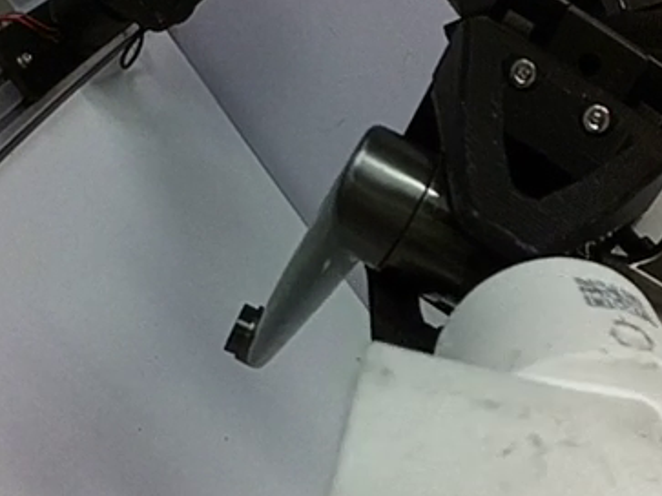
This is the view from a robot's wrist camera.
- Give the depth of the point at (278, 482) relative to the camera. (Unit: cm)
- Roughly 63.9cm.
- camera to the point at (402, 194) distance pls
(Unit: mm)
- Roughly 118mm.
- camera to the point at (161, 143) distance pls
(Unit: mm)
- Roughly 645mm.
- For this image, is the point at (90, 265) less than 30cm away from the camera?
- No.
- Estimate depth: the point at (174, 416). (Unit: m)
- Roughly 0.548m.
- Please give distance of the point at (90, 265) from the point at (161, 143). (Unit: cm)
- Roughly 18.0cm.
